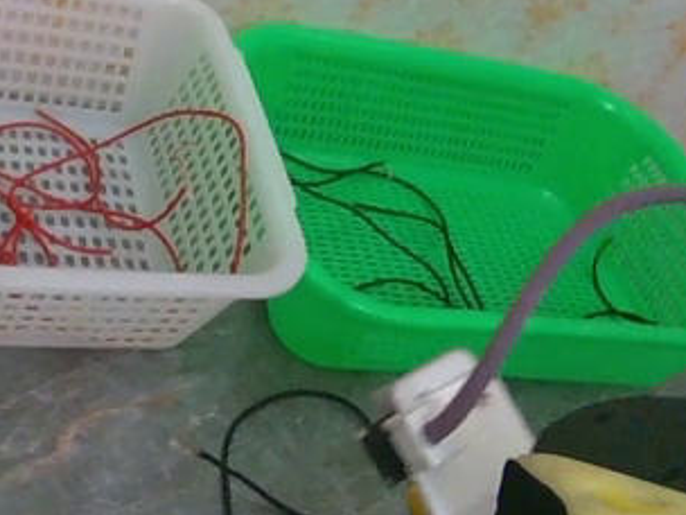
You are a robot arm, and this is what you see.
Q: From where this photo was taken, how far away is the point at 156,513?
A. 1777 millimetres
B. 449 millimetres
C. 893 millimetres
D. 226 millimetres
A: B
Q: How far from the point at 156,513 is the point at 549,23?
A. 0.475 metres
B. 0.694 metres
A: A
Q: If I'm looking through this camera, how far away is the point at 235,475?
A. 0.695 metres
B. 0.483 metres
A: B
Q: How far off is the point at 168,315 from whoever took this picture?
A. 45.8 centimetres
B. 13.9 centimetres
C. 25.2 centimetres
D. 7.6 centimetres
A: A
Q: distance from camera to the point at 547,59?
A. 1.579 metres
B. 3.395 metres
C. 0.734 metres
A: C
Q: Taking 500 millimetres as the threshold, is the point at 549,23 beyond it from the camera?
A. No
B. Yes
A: B
